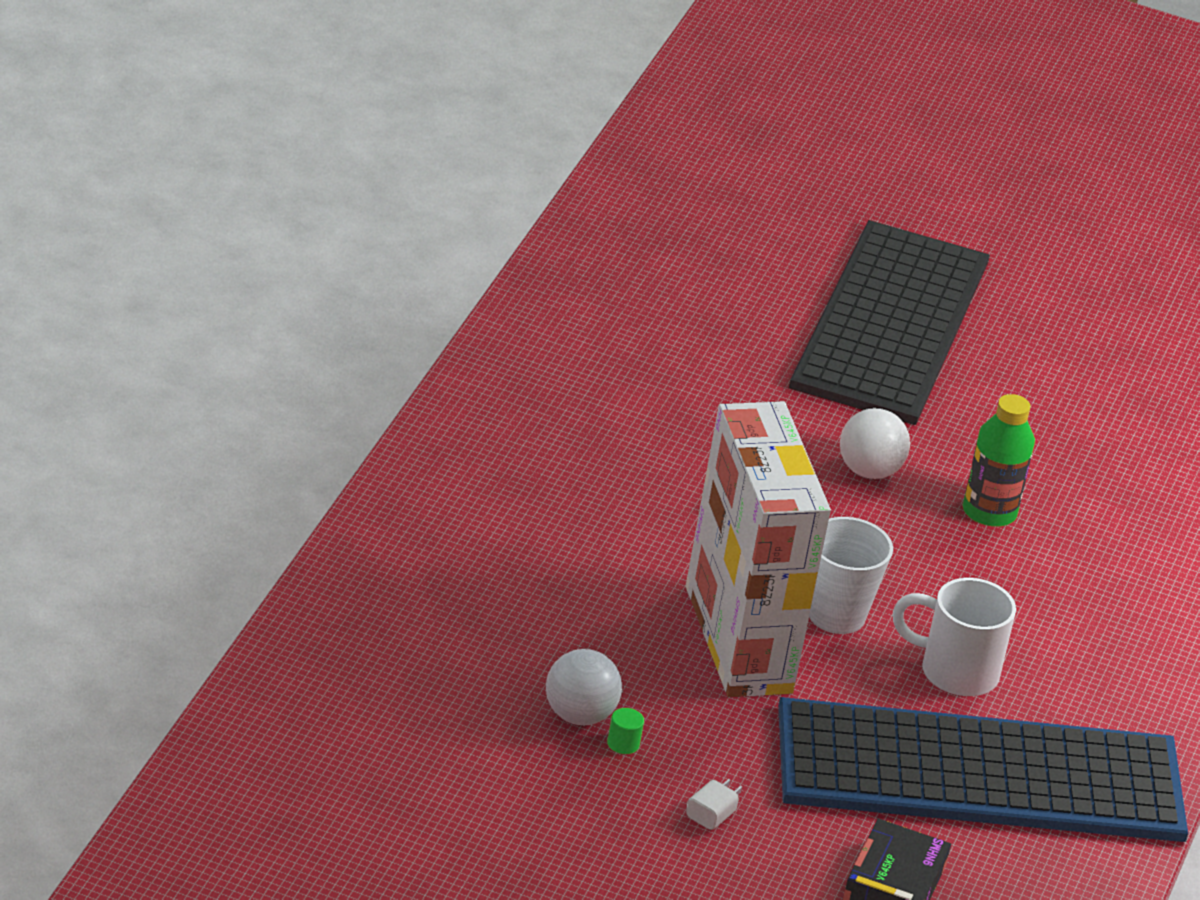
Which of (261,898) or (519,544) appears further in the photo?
(519,544)

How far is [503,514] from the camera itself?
4.36 m

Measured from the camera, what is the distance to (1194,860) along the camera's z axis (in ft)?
16.80

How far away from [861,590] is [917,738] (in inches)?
6.32

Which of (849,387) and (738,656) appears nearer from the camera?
(738,656)

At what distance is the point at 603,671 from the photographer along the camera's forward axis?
410.0cm

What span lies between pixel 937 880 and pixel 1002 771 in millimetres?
156

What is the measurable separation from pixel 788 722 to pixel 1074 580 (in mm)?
383

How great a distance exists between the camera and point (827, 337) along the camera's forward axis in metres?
4.62

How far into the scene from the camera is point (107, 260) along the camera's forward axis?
18.804ft

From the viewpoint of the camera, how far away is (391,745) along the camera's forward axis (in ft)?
13.39

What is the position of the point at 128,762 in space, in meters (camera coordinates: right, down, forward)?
(-0.505, 0.335, 5.021)

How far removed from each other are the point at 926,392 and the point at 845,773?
585 millimetres

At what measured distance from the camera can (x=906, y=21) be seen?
16.826 ft

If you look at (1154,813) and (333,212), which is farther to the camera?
(333,212)

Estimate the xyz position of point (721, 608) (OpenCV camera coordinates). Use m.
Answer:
(0.109, 0.142, 4.197)

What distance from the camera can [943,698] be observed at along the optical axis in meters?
4.23
